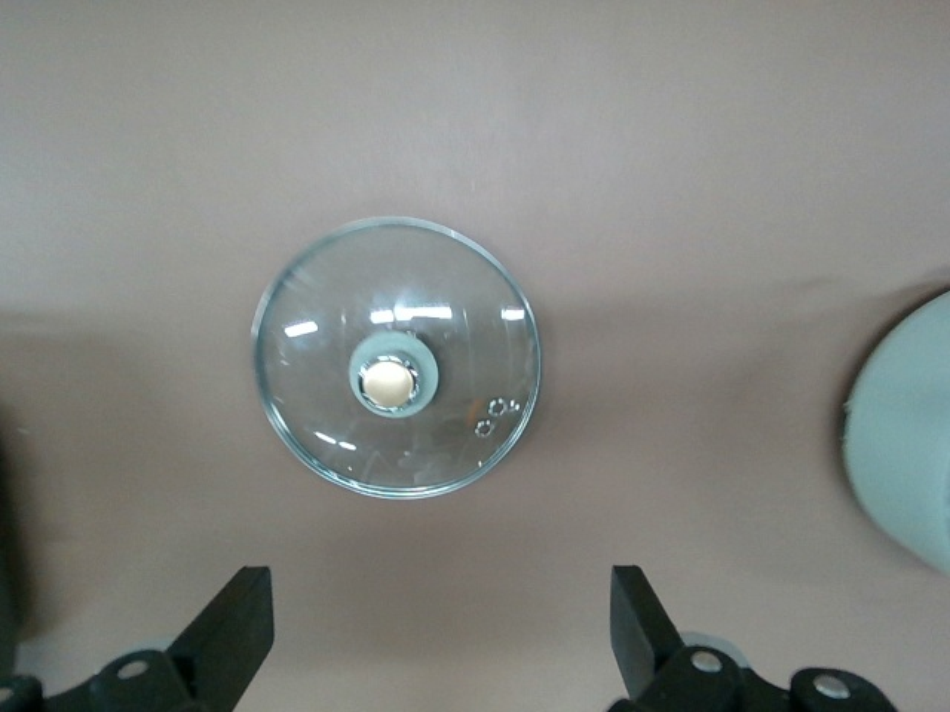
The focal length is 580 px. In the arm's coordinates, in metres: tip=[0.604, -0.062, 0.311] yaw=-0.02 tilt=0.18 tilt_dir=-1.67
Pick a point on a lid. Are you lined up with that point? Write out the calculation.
Lid: at (397, 349)
Where the gripper would land: (471, 336)
Gap right in the image ~ -0.057 m
Gap up in the image ~ -0.002 m
Image right, in the arm's axes = (cos(yaw), sin(yaw)) = (cos(-0.02), sin(-0.02)) = (1.000, -0.020)
Image up, in the arm's axes = (-sin(yaw), cos(yaw)) = (0.020, 1.000)
Move = gap right * image right + gap up * image up = -0.057 * (1.000, -0.020) + (-0.002) * (0.020, 1.000) = (-0.057, -0.001) m
Target = tip + move = (0.604, -0.062) + (-0.057, -0.001) = (0.547, -0.063) m
Length of the move = sqrt((-0.057)**2 + (-0.001)**2) = 0.057 m
Lined up (within 0.02 m)? 0.057 >= 0.02, so no
